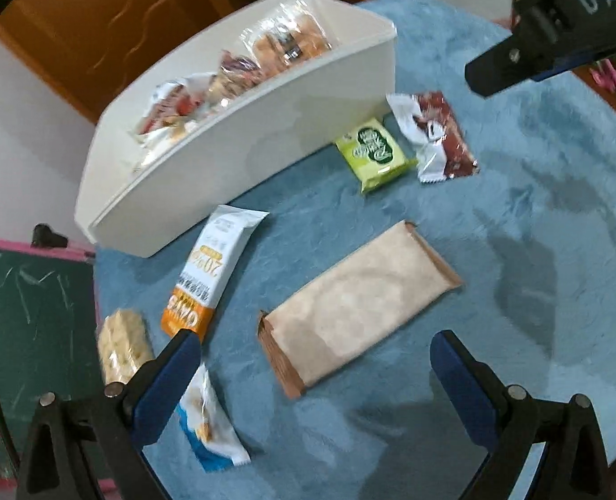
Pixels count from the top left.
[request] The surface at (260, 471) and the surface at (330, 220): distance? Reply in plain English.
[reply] About 20.1 cm.
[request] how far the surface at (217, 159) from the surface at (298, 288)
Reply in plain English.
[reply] Somewhere around 11.3 cm.
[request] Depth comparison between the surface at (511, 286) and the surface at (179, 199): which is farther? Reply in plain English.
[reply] The surface at (179, 199) is the more distant one.
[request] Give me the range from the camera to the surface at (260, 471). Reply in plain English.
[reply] Roughly 15.4 cm from the viewpoint.
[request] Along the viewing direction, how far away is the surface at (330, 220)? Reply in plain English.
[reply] 20.5 cm.
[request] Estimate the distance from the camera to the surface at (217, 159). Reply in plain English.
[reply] 19.1 cm.
